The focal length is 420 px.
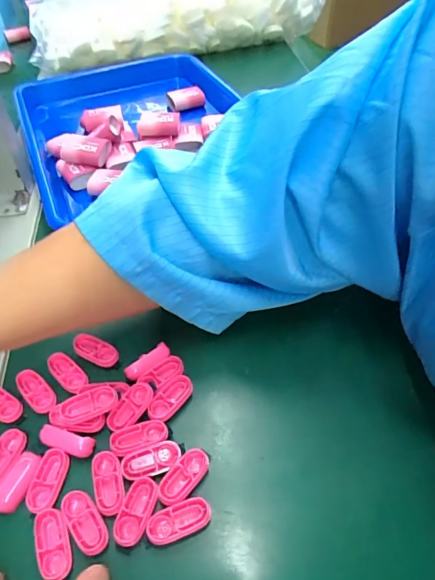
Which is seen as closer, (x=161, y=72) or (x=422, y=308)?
(x=422, y=308)

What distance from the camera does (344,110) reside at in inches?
7.93

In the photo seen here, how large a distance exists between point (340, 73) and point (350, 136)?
0.093 ft

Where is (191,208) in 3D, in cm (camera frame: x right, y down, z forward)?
(-1.6, -4.6, 24.3)

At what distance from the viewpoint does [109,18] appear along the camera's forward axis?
3.322ft

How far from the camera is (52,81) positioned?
0.533 meters

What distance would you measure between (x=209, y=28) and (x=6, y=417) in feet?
2.010

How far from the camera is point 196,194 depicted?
0.805ft

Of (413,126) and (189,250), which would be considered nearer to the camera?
(413,126)

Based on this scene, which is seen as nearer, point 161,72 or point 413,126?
point 413,126

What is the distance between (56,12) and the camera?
835 millimetres

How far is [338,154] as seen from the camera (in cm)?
21.2

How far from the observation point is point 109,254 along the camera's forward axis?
0.239m

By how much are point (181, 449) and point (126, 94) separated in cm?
51.7

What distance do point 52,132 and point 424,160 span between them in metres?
0.525

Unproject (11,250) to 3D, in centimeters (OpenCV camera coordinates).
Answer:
(-19.1, -3.6, 38.3)

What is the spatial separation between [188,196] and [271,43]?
0.590 meters

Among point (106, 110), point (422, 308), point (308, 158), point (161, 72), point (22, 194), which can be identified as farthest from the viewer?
point (161, 72)

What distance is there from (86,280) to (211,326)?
0.291 feet

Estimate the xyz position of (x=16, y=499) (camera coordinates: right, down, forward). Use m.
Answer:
(-0.111, 0.115, 0.222)

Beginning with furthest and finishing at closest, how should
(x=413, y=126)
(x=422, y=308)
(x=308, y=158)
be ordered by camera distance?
(x=422, y=308) → (x=308, y=158) → (x=413, y=126)

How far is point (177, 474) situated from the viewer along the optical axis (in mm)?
229

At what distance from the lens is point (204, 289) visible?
254 millimetres
